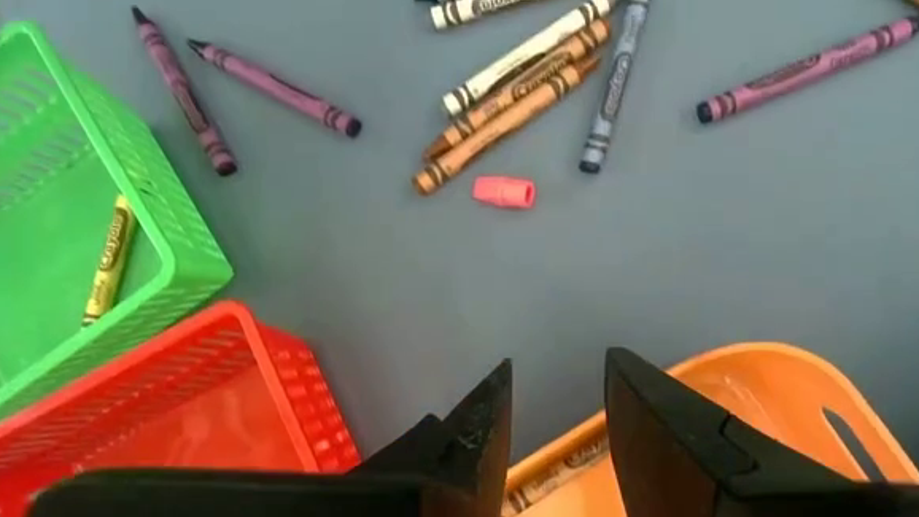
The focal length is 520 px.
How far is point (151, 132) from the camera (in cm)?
23.3
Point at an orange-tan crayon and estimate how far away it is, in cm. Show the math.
Position in the image: (447, 167)
Edge pixels: (416, 188), (597, 56)
Size in pixels = √((597 - 416)² + (188 - 56)²) = 224 px
Physical size ≈ 9.1 cm
Depth = focal length · physical size / size in pixels = 520 · 9.1 / 224 = 21.1 cm
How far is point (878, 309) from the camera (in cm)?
19.2
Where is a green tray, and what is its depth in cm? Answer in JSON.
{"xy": [72, 147], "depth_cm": 22.3}
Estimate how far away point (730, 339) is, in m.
0.198
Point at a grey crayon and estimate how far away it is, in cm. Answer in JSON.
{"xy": [598, 140], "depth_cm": 20.2}
